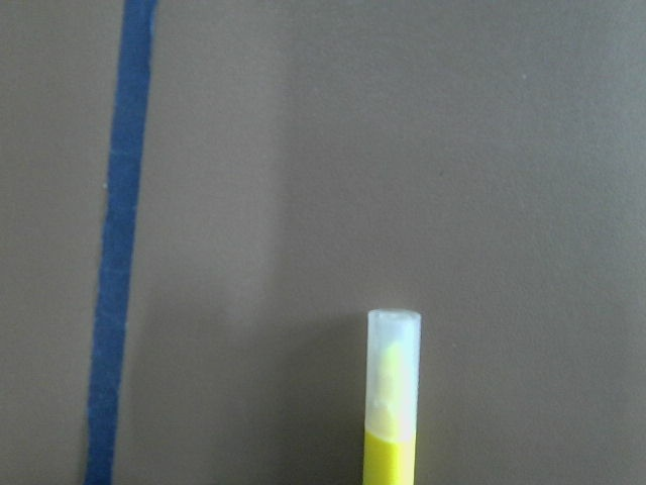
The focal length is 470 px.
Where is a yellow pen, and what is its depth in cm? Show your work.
Position in the image: (394, 328)
Edge pixels: (366, 396), (416, 398)
Apparent size = √((416 - 366)² + (398 - 396)²) = 50 px
True size ≈ 1.6 cm
Depth = focal length · true size / apparent size = 470 · 1.6 / 50 = 15.0 cm
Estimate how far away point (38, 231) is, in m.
0.14
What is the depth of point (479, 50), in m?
0.14
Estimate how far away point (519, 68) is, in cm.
14.3
